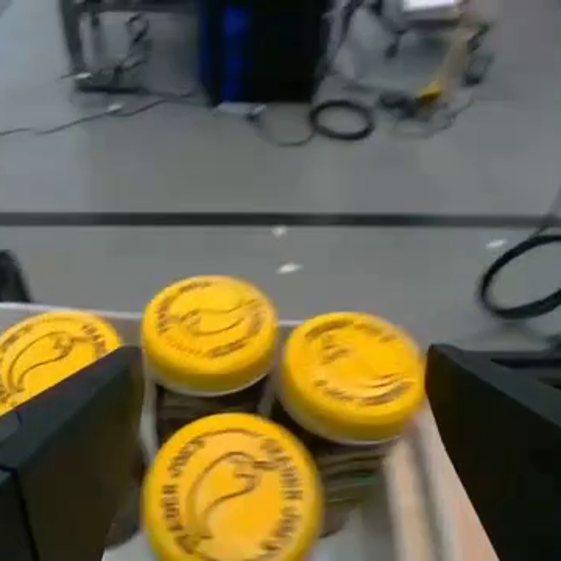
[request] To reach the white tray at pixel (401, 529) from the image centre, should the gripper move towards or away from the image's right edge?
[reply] Towards
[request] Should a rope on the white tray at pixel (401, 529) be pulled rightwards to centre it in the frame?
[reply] No
